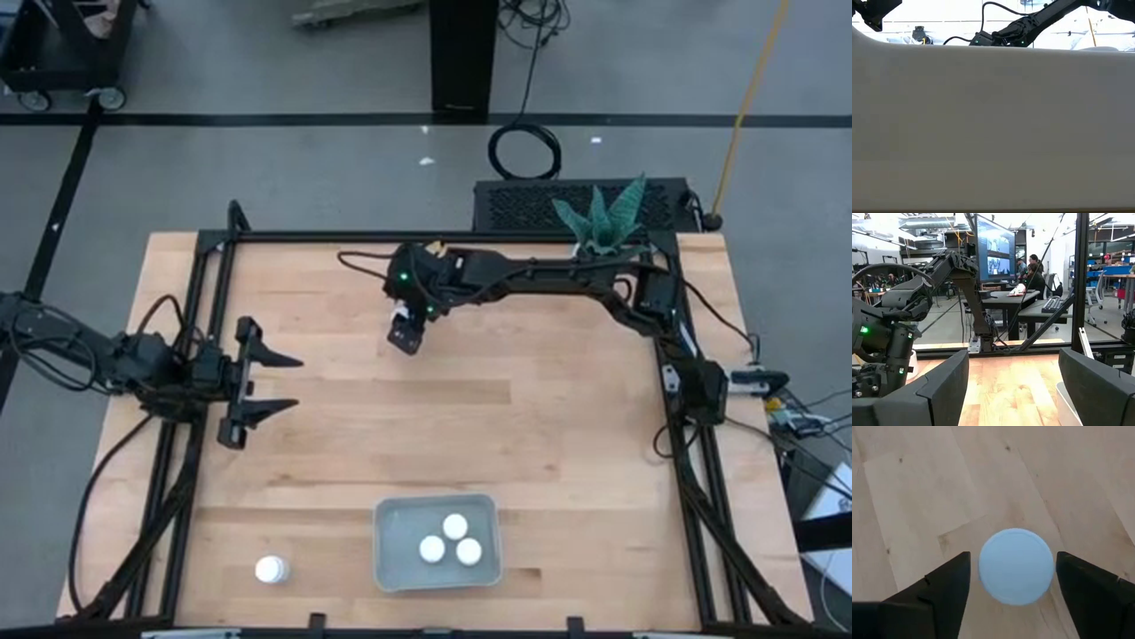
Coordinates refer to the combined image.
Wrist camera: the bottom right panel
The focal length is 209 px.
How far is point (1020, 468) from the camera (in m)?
0.183
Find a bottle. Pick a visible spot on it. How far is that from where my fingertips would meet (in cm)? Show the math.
Where the fingertips would meet: pixel (1013, 559), depth ~ 10.9 cm
Bottle: pixel (1015, 566), depth ~ 9.8 cm
Forward = object depth - fingertip depth = 9.8 - 10.9 = -1.1 cm
Right of the fingertips ~ 0.0 cm
Down from the fingertips ~ 0.2 cm
Straight-line distance = sqrt(forward**2 + right**2 + down**2) = sqrt((-1.1)**2 + 0.0**2 + 0.2**2) = 1.1 cm
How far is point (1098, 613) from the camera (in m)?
0.070
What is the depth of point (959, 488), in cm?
18.5
